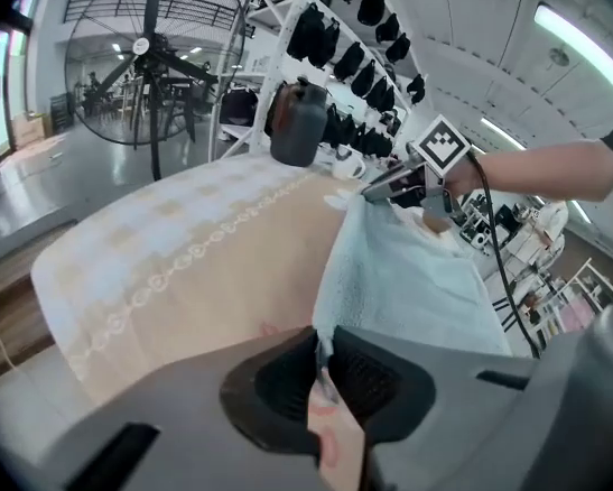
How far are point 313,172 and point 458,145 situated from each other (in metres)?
0.370

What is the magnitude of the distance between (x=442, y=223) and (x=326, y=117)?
457mm

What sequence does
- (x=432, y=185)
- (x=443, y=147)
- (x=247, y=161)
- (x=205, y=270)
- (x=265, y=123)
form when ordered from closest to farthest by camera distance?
1. (x=205, y=270)
2. (x=443, y=147)
3. (x=432, y=185)
4. (x=247, y=161)
5. (x=265, y=123)

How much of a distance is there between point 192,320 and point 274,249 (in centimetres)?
11.6

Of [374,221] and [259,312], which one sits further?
[374,221]

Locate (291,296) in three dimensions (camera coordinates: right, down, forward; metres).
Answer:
(-0.015, 0.051, 0.165)

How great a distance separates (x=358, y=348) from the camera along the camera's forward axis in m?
0.077

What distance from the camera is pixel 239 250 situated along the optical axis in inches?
7.38

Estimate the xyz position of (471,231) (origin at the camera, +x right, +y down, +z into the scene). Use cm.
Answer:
(442.4, -36.5, 338.2)

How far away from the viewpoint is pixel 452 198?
0.228m

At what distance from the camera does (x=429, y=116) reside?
3486mm

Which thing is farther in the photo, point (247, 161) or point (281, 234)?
point (247, 161)

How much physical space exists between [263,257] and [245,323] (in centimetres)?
7.8

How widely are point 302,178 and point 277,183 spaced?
0.283 ft

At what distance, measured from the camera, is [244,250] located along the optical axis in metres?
0.190

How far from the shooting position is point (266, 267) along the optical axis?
0.597ft

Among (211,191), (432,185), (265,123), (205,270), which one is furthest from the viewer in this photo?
(265,123)

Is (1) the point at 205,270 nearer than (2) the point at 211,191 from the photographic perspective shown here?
Yes

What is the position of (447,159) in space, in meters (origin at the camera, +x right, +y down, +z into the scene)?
(0.202, -0.125, 0.181)

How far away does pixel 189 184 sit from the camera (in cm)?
25.1

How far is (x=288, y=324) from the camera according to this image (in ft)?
0.466

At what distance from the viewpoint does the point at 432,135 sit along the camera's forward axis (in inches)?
6.97

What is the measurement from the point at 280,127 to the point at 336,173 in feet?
0.716
